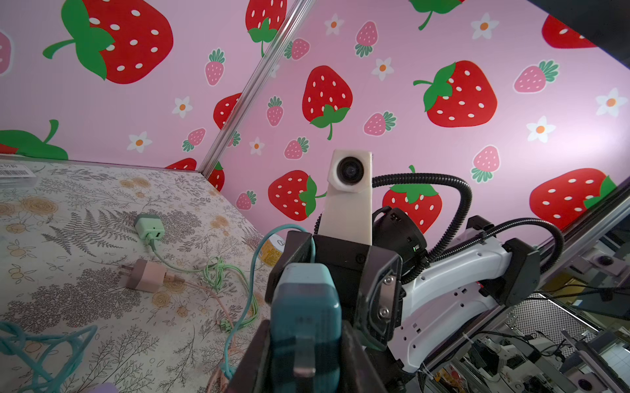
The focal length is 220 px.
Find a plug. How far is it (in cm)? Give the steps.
Location: (307, 306)
Edge pixels: (270, 328), (341, 328)
Size in pixels = 341 − 270 = 71 px
Actual size ≈ 2.7 cm
Depth = focal length × actual size ÷ size in pixels = 220 × 2.7 ÷ 71 = 8.4 cm
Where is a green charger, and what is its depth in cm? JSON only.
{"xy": [148, 228], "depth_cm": 43.7}
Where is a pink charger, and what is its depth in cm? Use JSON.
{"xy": [144, 275], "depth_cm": 35.6}
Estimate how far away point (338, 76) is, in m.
0.713
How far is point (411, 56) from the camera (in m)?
0.649
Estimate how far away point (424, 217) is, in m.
0.688
